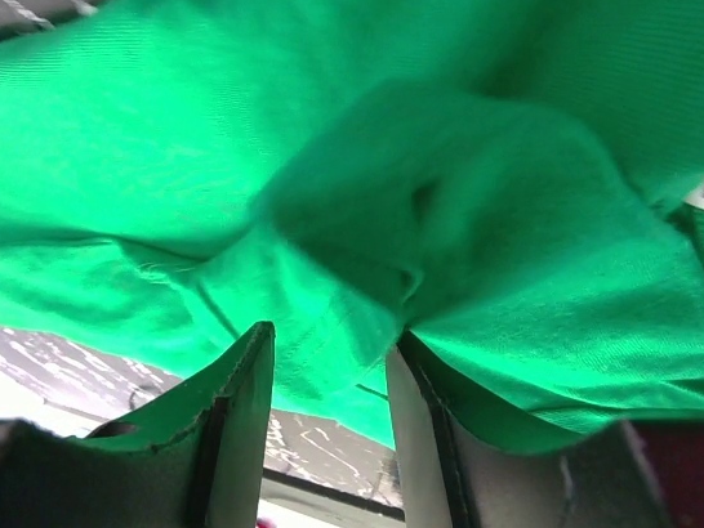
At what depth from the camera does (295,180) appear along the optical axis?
135mm

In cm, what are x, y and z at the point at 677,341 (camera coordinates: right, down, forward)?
(8.2, 2.0, 12.9)

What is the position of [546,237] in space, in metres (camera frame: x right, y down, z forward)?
(0.045, -0.006, 0.119)

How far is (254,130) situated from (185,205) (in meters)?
0.057

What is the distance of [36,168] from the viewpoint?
0.188m

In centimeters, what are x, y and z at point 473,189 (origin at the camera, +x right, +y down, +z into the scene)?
(2.8, -1.7, 11.8)

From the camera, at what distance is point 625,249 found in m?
0.114

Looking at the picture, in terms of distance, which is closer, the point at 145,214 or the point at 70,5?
the point at 70,5

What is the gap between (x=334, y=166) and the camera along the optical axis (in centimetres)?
12.6

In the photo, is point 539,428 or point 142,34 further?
point 142,34

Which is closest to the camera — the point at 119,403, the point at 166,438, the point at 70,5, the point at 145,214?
the point at 166,438

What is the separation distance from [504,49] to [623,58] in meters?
0.020

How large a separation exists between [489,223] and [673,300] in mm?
48

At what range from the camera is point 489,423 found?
0.252ft

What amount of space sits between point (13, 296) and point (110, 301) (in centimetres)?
8.9

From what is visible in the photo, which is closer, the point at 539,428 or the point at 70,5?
the point at 539,428

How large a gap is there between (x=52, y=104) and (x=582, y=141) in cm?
14.8

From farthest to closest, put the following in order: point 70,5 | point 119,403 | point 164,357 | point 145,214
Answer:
point 119,403, point 164,357, point 145,214, point 70,5

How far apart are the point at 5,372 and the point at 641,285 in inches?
30.88

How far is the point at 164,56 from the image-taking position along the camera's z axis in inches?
4.65

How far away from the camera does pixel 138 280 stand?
22.4 cm

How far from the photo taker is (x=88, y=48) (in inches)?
4.96

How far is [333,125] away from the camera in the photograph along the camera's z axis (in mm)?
123
